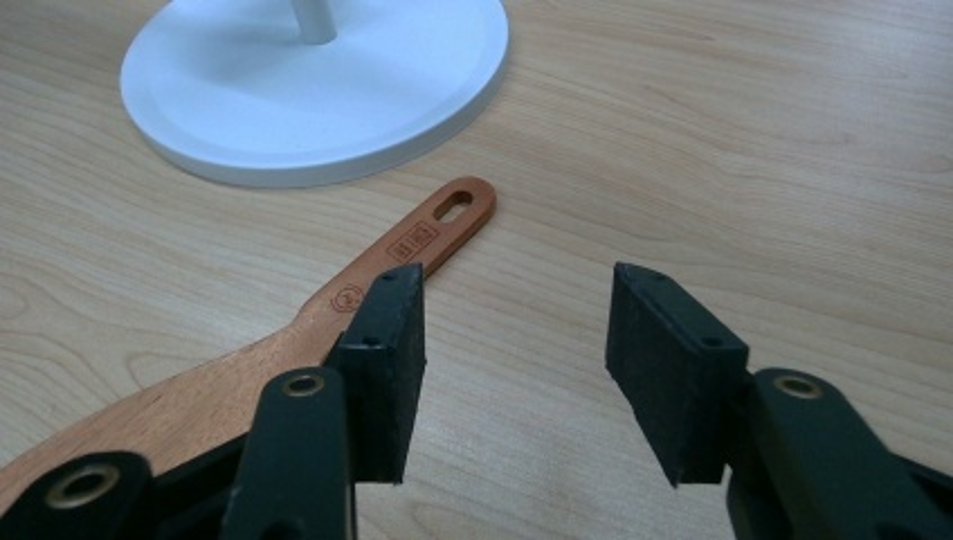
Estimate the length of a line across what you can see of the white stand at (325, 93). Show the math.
Physical span ≈ 18.7 cm
Edges: (122, 93), (493, 93)
Apparent span = 493 - 122 = 371 px
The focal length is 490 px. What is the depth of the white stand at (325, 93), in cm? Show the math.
Depth = focal length * physical span / apparent span = 490 * 18.7 / 371 = 24.7 cm
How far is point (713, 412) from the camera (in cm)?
7.2
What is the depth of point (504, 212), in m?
0.208
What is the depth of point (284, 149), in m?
0.219
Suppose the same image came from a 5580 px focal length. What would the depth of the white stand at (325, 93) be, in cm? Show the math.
Depth = focal length * physical span / apparent span = 5580 * 18.7 / 371 = 281.3 cm
